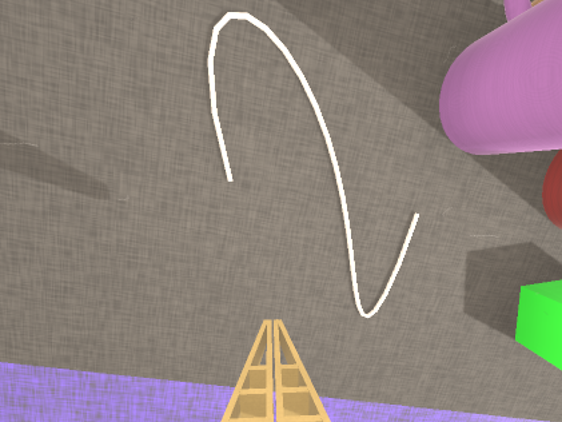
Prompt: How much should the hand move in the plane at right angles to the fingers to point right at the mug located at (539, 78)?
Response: right 11.1 cm; up 10.0 cm

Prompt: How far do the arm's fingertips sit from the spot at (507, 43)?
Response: roughly 17.0 cm

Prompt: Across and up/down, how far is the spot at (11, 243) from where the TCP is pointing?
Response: left 16.6 cm; up 1.6 cm

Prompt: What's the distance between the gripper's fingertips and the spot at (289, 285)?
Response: roughly 8.4 cm

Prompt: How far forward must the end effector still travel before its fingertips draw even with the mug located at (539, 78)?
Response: roughly 2.5 cm

